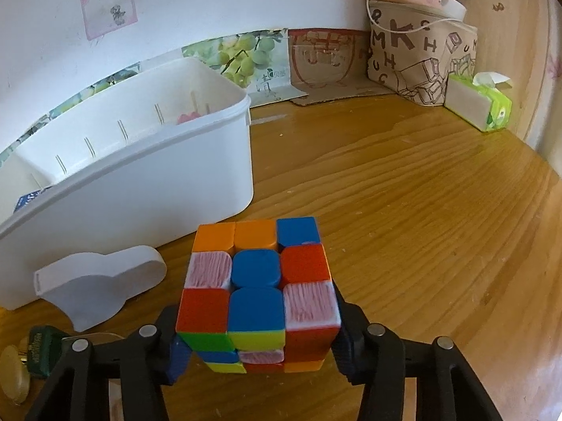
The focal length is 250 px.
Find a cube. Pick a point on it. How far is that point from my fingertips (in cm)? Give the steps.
Where the fingertips would meet: pixel (265, 286), depth ≈ 12.9 cm
Cube: pixel (255, 268), depth ≈ 8.9 cm
Ahead = object depth - fingertip depth = 8.9 - 12.9 = -4.0 cm
Right of the fingertips ≈ -0.4 cm
Down from the fingertips ≈ -1.8 cm
Total distance = sqrt(ahead^2 + right^2 + down^2) = sqrt((-4.0)^2 + (-0.4)^2 + (-1.8)^2) = 4.4 cm
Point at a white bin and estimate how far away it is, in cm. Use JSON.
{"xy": [132, 177], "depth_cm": 11.9}
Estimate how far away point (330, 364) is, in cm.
11.1
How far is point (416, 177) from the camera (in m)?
0.195
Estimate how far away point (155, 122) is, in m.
0.312
